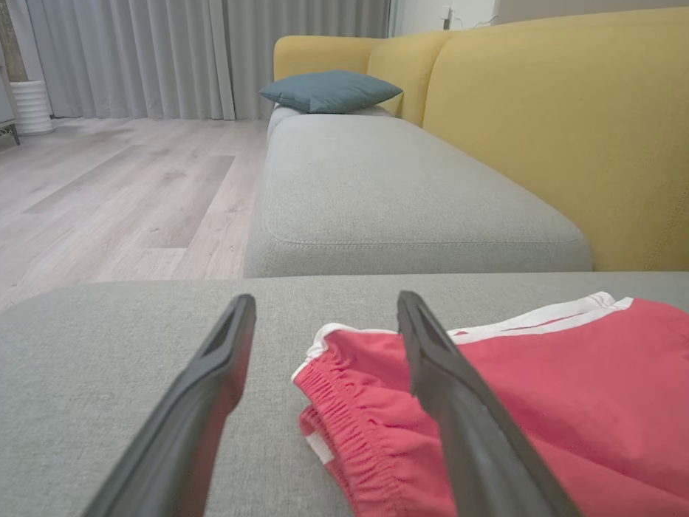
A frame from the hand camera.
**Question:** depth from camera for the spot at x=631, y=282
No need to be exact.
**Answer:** ~40 cm

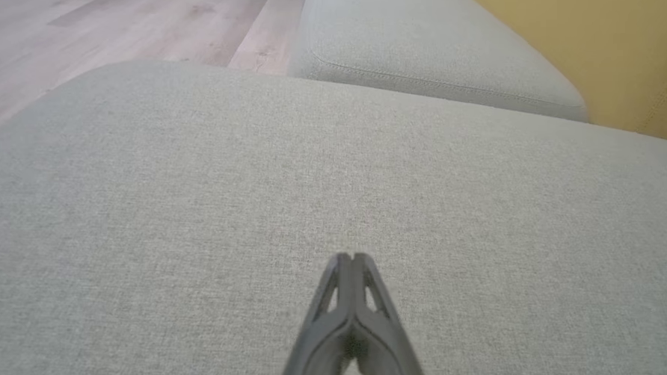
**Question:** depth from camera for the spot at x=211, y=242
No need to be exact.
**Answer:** ~22 cm

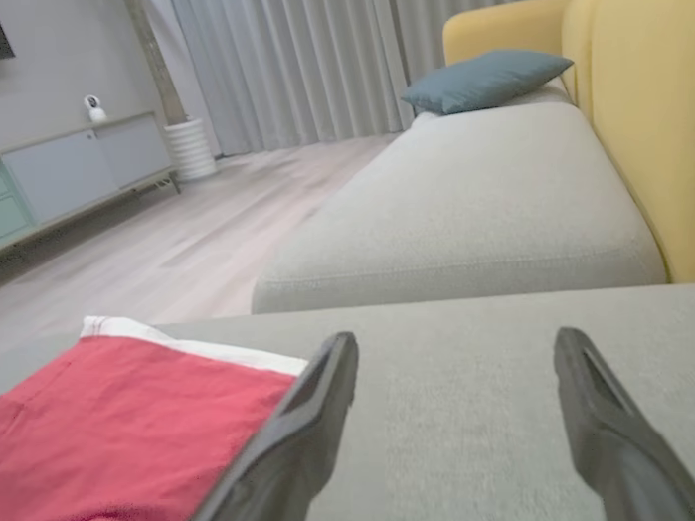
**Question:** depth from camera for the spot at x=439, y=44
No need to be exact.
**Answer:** ~349 cm

